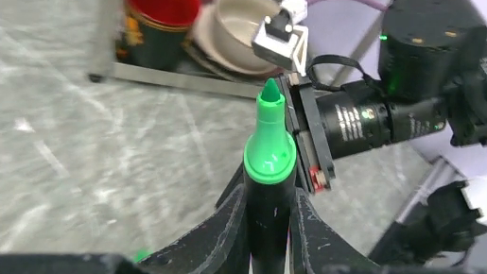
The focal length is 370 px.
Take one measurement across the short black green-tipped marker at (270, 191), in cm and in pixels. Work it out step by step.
True size ≈ 1.6 cm
Edge pixels: (246, 191), (294, 191)
Apparent size = 294 - 246 = 48 px
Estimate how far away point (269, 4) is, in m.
0.66
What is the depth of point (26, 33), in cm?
52.2
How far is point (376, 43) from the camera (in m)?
0.82
